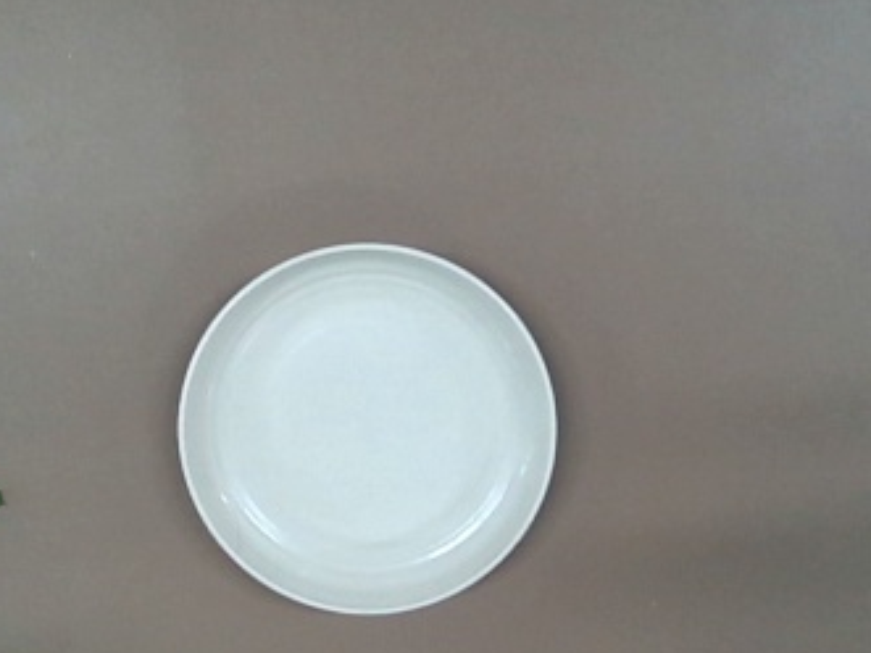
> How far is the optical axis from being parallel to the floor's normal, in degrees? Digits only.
6
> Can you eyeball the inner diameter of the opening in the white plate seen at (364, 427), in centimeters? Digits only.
19
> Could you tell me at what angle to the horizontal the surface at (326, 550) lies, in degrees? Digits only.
18
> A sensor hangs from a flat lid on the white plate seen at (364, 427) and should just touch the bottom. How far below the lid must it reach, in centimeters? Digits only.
2
